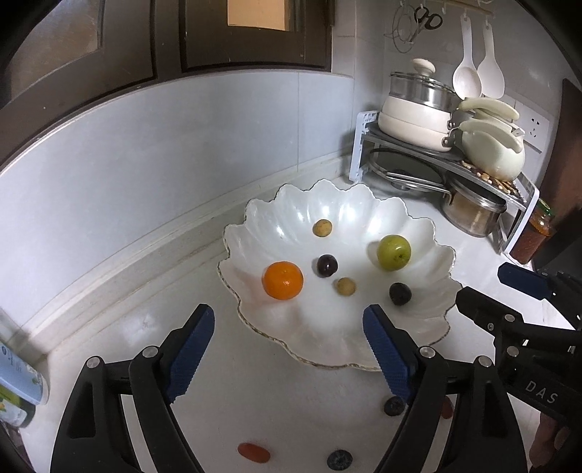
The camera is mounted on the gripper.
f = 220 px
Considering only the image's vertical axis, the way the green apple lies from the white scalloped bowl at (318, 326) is up.
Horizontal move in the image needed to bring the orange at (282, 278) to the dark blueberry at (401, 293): right.
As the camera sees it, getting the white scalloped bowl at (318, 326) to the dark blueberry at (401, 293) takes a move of 9.9 centimeters right, 3.2 centimeters up and 0.3 centimeters forward.
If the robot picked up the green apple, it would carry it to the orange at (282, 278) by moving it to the left in the frame.
